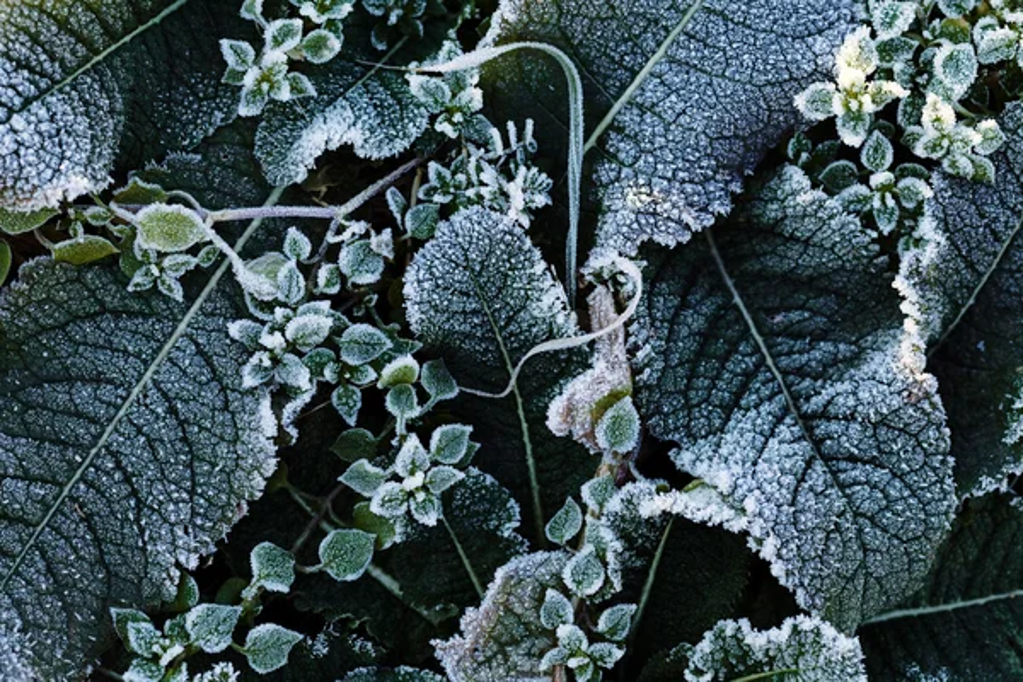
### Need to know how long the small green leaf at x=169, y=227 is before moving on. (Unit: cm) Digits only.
1.4

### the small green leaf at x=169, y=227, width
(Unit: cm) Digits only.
0.9

